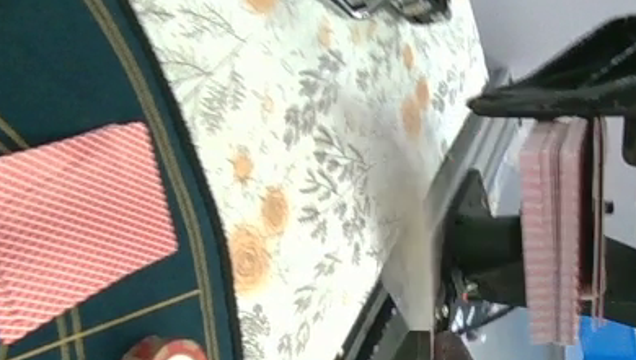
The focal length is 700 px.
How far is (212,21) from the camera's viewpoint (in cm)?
40.6

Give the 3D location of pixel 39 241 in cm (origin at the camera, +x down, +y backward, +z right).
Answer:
(2.5, -29.5, -10.6)

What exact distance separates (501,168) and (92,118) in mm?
583

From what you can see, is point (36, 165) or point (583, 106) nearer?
point (583, 106)

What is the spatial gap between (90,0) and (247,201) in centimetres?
13.4

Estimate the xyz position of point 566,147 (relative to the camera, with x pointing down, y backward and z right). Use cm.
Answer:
(-1.0, -19.5, 7.2)

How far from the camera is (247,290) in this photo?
405 millimetres

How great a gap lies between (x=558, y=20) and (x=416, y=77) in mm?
282

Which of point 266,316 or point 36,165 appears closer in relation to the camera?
point 36,165

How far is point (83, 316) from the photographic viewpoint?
0.31 m

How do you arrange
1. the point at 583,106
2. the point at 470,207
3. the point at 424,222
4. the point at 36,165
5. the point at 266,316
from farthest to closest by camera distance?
the point at 470,207 → the point at 424,222 → the point at 266,316 → the point at 36,165 → the point at 583,106

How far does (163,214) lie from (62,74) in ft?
0.25

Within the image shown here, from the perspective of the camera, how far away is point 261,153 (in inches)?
16.98

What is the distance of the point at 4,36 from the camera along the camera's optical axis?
295mm

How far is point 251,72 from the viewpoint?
43.1 centimetres

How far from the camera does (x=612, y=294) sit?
0.24m

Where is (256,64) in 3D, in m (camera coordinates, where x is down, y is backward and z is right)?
(-0.067, -0.436, -0.034)

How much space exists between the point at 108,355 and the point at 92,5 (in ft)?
0.49

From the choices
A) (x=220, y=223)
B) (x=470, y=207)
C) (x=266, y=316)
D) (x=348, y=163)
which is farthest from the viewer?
(x=470, y=207)

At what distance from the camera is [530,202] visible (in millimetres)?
196

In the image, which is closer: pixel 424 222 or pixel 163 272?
pixel 163 272

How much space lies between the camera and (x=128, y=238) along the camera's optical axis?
0.33 meters
